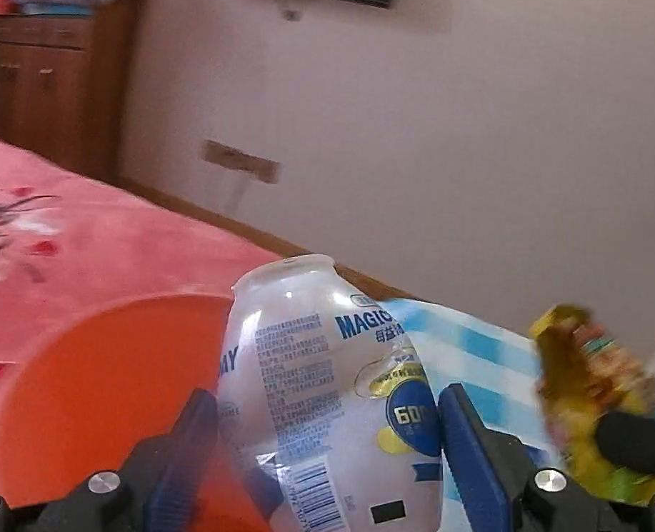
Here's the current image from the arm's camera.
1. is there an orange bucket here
Yes.
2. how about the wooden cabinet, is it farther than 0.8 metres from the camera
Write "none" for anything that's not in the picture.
Yes.
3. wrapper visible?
Yes.
